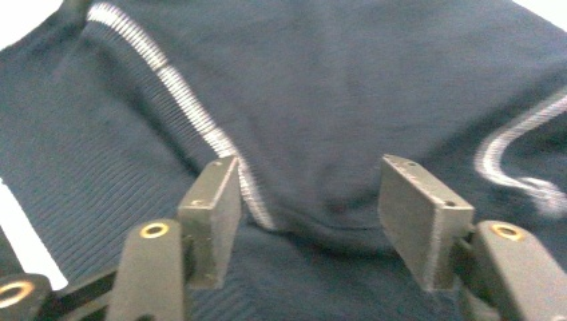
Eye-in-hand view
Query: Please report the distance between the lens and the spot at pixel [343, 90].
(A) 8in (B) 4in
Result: (A)
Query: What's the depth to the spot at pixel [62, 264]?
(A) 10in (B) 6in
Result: (B)
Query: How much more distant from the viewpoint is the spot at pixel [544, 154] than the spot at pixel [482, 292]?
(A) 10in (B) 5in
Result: (B)
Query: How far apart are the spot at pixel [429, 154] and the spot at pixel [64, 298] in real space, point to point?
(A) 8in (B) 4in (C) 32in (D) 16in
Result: (A)
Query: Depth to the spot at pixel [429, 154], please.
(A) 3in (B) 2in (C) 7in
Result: (C)
